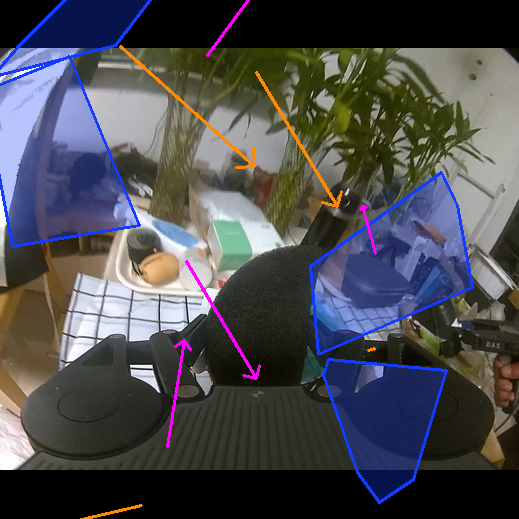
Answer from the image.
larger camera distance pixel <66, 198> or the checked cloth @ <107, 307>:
pixel <66, 198>
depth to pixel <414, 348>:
7.9 centimetres
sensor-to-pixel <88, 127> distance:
66.8 centimetres
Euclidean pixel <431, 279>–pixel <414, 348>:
74.5 centimetres
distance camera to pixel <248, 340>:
11.8 centimetres
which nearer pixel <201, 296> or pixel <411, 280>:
pixel <201, 296>
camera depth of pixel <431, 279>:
63.1 centimetres
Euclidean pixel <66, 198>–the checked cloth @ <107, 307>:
53.2 centimetres
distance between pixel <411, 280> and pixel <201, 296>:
66.7 centimetres
